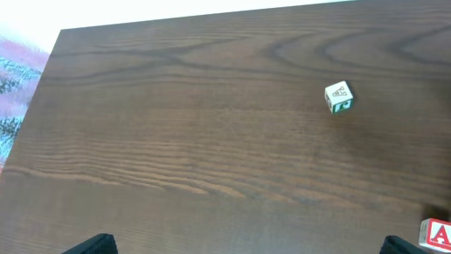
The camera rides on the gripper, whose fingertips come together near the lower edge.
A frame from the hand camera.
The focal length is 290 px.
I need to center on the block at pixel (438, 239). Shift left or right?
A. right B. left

A. right

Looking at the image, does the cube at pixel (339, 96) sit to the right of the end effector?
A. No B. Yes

B. Yes

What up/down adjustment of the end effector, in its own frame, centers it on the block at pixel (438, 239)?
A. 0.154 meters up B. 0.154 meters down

B. 0.154 meters down

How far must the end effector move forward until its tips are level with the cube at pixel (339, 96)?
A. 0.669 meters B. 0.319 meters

B. 0.319 meters

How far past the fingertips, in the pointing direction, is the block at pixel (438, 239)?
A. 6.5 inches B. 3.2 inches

A. 6.5 inches

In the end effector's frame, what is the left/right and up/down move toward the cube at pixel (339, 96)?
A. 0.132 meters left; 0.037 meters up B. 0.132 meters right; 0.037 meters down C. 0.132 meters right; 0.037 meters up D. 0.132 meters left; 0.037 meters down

B. 0.132 meters right; 0.037 meters down

